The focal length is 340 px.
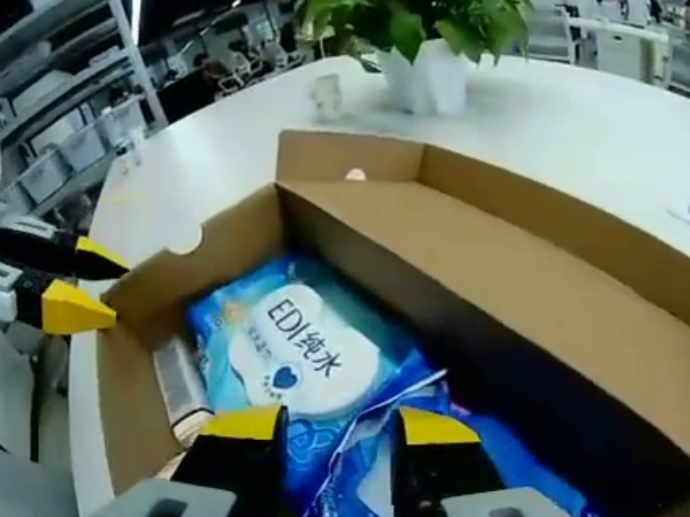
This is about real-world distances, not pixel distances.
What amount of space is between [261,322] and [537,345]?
166mm

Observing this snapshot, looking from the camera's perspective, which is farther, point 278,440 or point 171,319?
point 171,319

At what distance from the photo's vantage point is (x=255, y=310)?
228 millimetres

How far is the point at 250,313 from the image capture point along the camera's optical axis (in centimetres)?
22.5

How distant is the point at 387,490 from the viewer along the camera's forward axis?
104mm

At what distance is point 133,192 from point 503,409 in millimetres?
793

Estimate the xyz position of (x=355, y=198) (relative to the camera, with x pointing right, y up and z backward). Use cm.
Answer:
(0.7, 3.9, -22.4)

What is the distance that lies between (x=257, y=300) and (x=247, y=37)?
611.8 cm

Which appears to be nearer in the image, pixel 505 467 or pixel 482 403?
pixel 505 467

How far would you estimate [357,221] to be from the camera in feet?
0.586

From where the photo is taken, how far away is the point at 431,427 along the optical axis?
0.087 m

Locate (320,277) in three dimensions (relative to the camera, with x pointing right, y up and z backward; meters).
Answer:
(-0.017, -0.013, -0.231)

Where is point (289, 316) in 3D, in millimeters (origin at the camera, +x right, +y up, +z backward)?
(-35, -37, -212)

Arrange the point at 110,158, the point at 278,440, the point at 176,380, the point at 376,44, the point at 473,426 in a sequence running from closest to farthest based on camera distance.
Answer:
the point at 278,440, the point at 473,426, the point at 176,380, the point at 376,44, the point at 110,158

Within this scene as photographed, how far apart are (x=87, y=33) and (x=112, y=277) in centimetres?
333.8

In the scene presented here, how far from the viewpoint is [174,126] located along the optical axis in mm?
1204

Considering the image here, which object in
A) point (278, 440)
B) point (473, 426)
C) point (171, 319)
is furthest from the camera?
point (171, 319)

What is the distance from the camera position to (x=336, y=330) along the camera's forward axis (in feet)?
0.625

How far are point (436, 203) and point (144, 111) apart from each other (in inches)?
84.23

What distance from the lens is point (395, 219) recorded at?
0.194m

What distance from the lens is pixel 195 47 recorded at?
461.8cm

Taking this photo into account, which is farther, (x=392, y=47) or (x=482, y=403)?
(x=392, y=47)

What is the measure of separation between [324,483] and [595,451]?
0.346 feet
